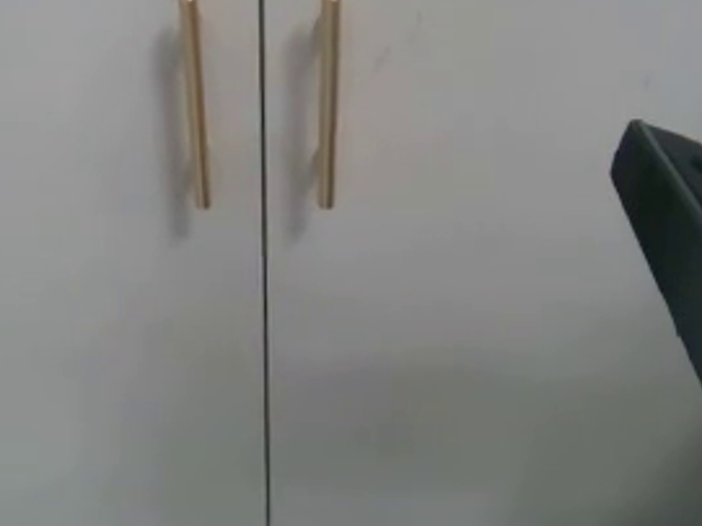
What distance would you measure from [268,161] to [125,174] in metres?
0.10

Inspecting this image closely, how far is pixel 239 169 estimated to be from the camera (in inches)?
22.94

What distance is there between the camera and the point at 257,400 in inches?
29.15

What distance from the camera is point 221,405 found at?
739 millimetres

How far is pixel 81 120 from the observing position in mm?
545

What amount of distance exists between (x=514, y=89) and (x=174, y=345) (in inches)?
13.17

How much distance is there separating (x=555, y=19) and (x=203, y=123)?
0.23m

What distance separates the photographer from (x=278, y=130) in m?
0.56

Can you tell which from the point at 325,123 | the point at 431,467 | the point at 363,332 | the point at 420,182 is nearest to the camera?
the point at 325,123

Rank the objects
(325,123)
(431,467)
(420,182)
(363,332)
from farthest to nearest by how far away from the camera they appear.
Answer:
(431,467)
(363,332)
(420,182)
(325,123)

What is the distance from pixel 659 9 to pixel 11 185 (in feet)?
1.45

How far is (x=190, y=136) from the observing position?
0.52 m

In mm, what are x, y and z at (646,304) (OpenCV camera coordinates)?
(231, 31, 700)

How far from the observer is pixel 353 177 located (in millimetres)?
596

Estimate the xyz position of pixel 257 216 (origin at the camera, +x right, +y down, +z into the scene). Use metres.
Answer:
(-0.068, -0.035, 0.611)

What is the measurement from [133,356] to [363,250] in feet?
0.71

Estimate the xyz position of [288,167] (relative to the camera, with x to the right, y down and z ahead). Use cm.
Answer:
(-4.3, -6.8, 58.5)

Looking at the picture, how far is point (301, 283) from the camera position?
65.6 centimetres

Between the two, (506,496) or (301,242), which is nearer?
(301,242)

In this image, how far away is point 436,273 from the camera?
66.1 centimetres

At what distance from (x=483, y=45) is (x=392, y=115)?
74 mm

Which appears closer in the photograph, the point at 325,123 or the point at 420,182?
the point at 325,123
